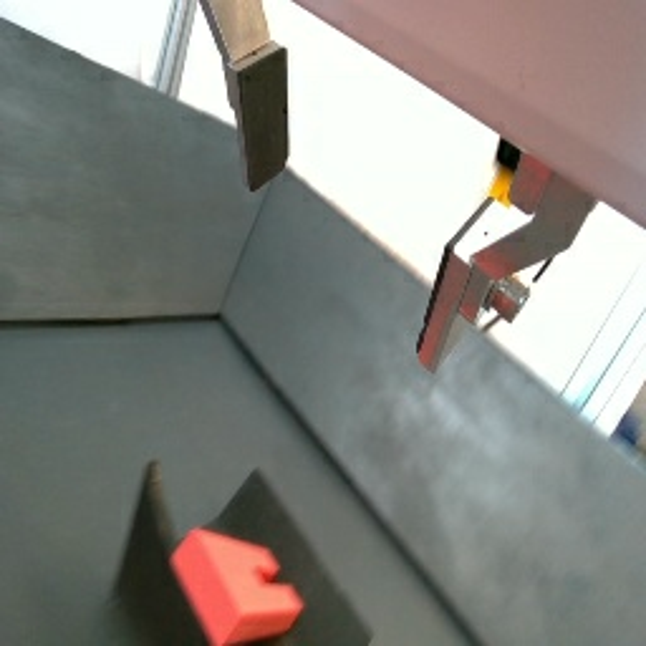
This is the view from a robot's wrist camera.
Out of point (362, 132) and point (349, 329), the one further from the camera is point (362, 132).
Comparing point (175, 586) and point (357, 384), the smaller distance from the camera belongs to point (175, 586).
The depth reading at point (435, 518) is 37.3 cm.
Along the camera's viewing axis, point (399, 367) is 44.4 cm out.
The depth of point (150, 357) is 39.9 cm.
